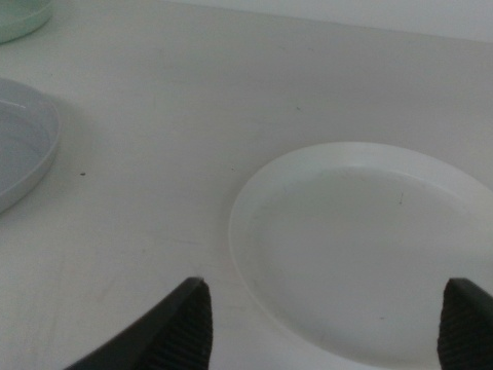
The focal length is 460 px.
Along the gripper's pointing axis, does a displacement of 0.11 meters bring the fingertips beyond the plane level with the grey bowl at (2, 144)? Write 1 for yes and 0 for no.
0
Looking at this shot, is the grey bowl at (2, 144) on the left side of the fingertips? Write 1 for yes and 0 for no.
1
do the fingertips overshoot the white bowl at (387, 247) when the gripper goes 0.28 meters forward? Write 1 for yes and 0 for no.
1
